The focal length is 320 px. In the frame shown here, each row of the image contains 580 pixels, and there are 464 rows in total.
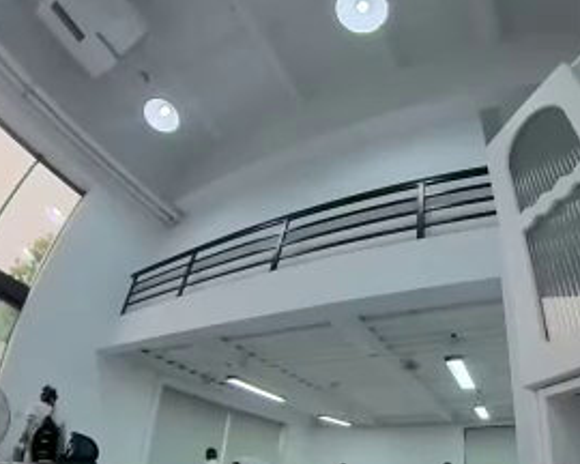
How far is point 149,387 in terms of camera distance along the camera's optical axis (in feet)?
16.530

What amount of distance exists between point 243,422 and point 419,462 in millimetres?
3654

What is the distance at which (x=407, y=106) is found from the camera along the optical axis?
3.848 metres

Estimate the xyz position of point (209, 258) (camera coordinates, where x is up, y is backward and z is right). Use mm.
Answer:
(-312, -4403, -1016)

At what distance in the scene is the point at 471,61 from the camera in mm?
3766

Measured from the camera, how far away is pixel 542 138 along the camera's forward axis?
1.838 ft

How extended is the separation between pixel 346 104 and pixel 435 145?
1588mm

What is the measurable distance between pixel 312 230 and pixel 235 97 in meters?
2.808

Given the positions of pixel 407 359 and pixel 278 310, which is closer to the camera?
pixel 278 310

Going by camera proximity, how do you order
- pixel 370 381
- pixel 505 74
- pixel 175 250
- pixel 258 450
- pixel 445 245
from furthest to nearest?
pixel 258 450 → pixel 175 250 → pixel 370 381 → pixel 505 74 → pixel 445 245

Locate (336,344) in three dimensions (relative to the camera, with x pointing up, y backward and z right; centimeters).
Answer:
(-124.3, -353.0, 46.7)

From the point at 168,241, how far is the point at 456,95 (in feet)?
15.220

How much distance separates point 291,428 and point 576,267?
756.8 cm

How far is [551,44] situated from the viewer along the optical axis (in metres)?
3.201

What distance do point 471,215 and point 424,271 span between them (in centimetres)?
73.9

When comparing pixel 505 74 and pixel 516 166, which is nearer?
pixel 516 166

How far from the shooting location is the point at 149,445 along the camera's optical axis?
454.1cm

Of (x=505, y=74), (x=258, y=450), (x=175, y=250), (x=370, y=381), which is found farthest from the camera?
(x=258, y=450)

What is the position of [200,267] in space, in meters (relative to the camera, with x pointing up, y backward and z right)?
(-0.412, -4.379, -1.126)

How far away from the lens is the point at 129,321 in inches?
181.69

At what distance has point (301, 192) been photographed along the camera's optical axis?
421.9 cm

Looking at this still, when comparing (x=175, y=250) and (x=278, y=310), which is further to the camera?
(x=175, y=250)

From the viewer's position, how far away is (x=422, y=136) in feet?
12.198
